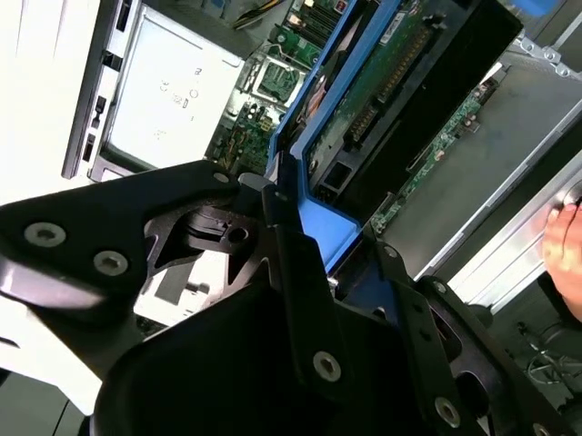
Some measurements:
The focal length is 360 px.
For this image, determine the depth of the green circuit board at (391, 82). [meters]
0.118
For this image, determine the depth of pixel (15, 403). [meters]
1.176
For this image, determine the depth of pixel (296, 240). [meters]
0.096
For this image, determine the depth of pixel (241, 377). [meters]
0.064
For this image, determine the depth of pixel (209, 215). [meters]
0.104
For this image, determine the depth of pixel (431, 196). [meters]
0.427
